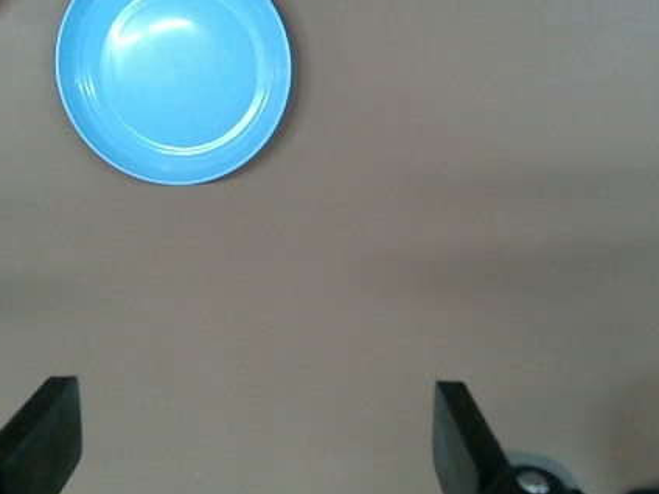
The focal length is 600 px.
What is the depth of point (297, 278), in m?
0.56
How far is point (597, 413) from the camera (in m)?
0.59
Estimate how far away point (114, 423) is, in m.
0.59
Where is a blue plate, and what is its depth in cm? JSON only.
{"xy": [171, 42], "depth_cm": 52.1}
